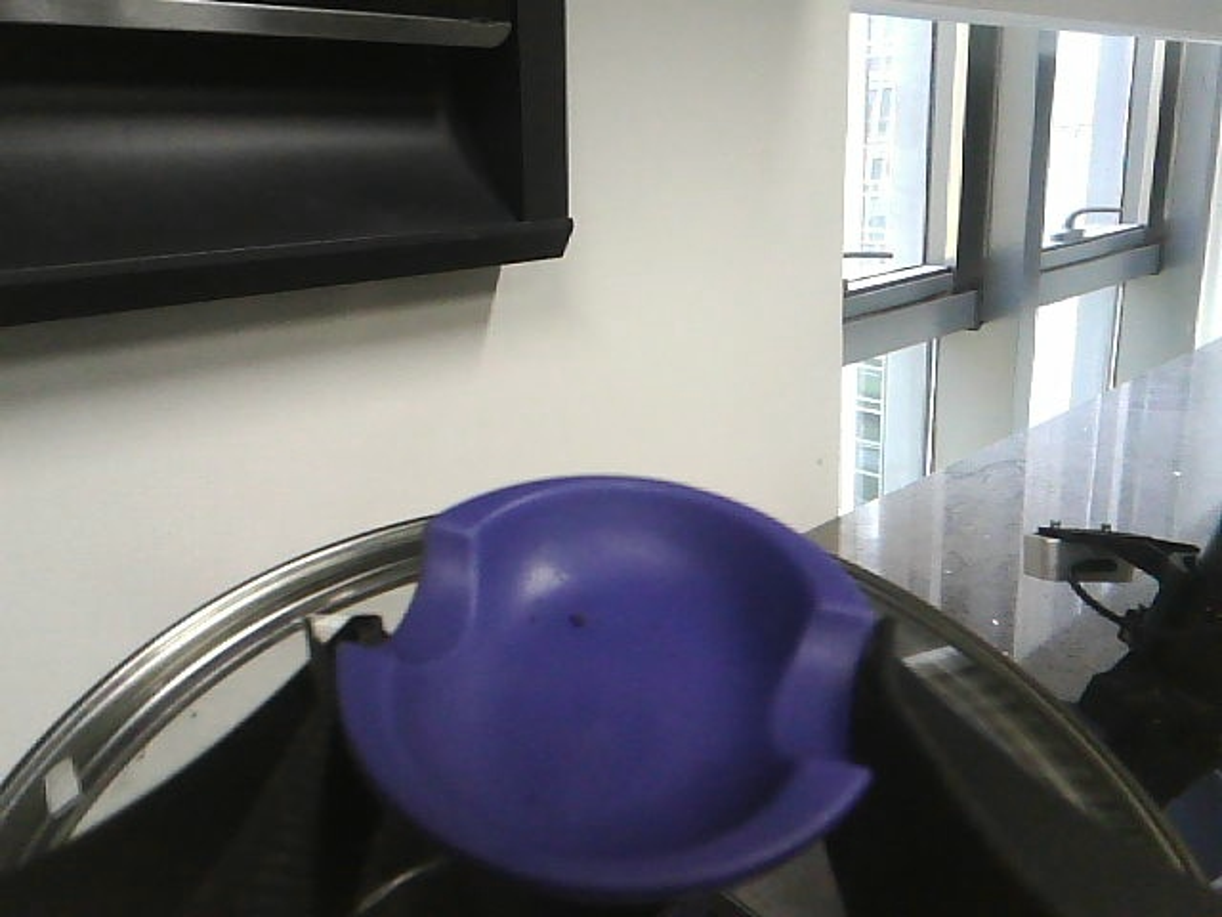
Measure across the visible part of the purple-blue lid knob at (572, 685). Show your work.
Real size ≈ 5.2 cm
Opposite edges: (337, 677), (851, 696)
Size in the image = √((851 − 337)² + (696 − 677)²) = 514 px
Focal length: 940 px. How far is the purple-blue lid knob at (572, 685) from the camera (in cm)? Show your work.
Distance = focal length × real size / size in the image = 940 × 5.2 / 514 = 9.5 cm
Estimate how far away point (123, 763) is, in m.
0.08
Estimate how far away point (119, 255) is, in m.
0.41
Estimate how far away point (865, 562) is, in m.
0.82
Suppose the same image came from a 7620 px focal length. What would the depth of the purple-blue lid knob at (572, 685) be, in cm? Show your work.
Distance = focal length × real size / size in the image = 7620 × 5.2 / 514 = 77.1 cm
